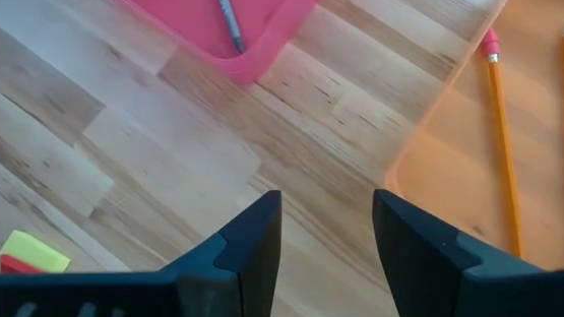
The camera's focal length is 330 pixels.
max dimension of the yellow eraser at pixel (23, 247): 5.3 centimetres
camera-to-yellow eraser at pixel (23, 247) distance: 25.2 centimetres
